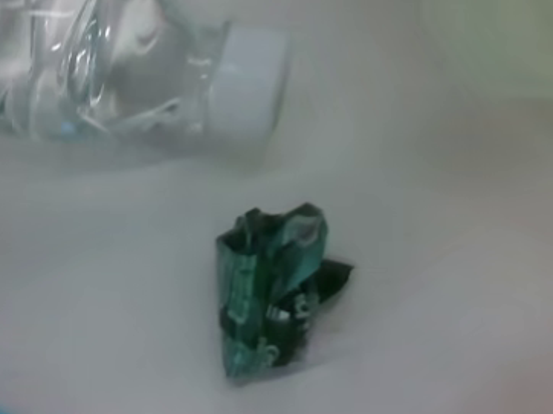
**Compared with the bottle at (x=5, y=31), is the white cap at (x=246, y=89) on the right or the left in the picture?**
right

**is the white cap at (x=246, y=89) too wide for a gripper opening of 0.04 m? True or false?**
False

